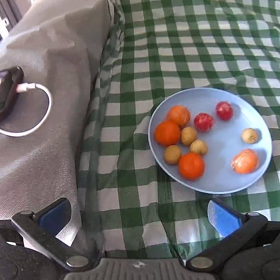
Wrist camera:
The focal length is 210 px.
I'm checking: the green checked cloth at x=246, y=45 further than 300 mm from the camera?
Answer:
yes
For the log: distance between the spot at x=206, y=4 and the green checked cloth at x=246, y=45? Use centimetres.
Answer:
approx 17.0 cm
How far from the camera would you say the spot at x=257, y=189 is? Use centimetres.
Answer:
The spot at x=257, y=189 sits about 27.2 cm away.
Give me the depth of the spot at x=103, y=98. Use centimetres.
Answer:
It's about 38.6 cm away.
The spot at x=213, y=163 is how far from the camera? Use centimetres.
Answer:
29.9 cm, roughly.
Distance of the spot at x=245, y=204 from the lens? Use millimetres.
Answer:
263 mm, roughly.
